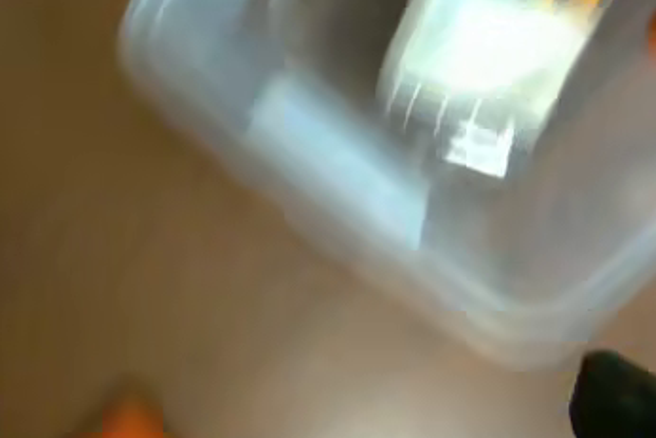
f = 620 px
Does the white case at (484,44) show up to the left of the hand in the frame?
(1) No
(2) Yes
1

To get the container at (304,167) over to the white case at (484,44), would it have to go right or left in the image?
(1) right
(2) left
1

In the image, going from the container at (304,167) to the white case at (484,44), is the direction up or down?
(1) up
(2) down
1

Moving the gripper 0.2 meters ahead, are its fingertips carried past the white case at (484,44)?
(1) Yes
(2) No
1

